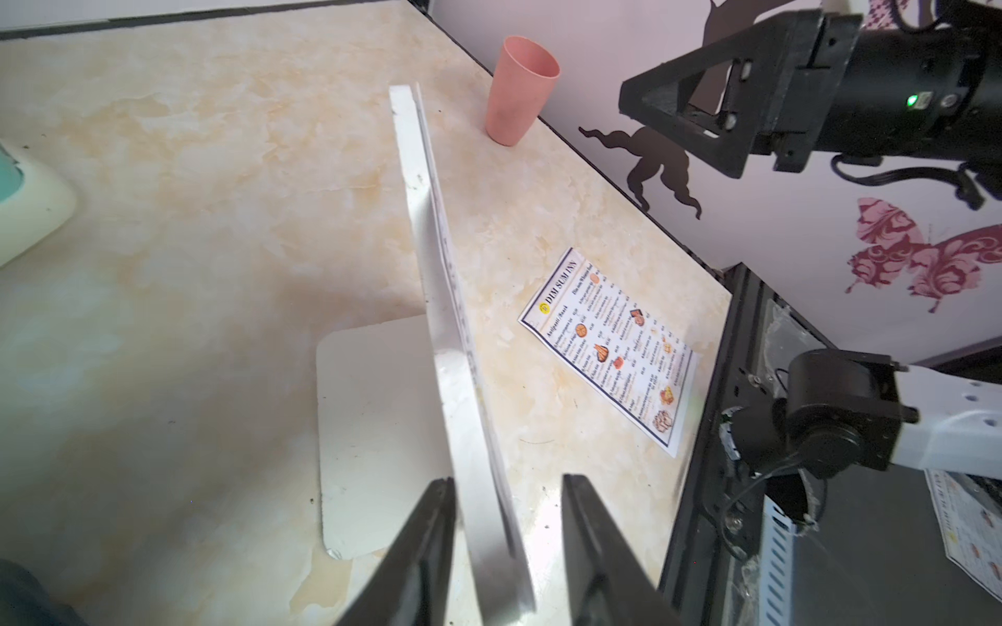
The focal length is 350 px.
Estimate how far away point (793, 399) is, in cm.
31.3
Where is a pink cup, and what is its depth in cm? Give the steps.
Position in the image: (526, 72)
Edges: (492, 84), (546, 100)
Size in the image = √((546 - 492)² + (100 - 84)²) = 56 px
Physical size ≈ 7.0 cm
Distance = focal length · physical size / size in the image = 350 · 7.0 / 56 = 43.8 cm
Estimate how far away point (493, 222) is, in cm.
42.0
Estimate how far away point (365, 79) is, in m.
0.450
